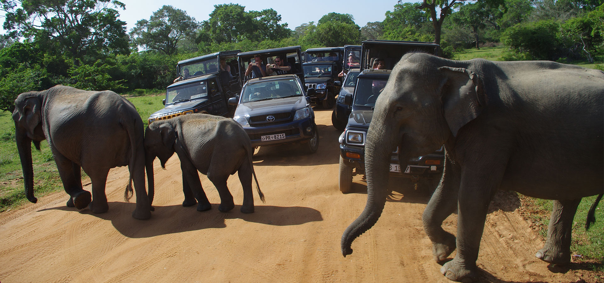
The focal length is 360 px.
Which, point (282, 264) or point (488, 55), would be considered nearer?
point (282, 264)

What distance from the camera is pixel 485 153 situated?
2.99 m

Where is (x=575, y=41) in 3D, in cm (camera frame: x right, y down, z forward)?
(2087, -764, 2741)

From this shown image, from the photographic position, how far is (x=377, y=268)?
3848 millimetres

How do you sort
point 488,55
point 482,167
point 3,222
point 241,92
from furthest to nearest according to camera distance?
1. point 488,55
2. point 241,92
3. point 3,222
4. point 482,167

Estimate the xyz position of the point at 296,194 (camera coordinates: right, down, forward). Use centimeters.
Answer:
(-10, 93, 627)

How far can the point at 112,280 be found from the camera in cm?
402

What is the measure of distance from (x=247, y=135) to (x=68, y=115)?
2808 millimetres

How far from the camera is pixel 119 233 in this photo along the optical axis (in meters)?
5.21

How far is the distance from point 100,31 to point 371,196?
148 feet

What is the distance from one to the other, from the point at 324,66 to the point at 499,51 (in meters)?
31.8

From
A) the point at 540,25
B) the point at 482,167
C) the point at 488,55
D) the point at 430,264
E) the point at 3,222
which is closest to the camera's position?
the point at 482,167

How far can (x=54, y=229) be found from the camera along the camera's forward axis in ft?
18.0

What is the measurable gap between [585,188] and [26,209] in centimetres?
833

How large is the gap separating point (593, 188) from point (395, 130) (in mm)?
1638

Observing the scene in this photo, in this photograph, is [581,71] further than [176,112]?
No

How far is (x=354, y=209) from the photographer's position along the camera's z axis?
543cm

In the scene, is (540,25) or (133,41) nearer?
(540,25)

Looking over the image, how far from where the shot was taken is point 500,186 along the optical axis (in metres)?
3.25

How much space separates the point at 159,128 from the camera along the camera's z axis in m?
5.72

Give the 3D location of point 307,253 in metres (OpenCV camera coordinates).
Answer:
(0.07, 1.32, 4.23)

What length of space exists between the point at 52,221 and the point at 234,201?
292 cm

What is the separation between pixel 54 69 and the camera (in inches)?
1202
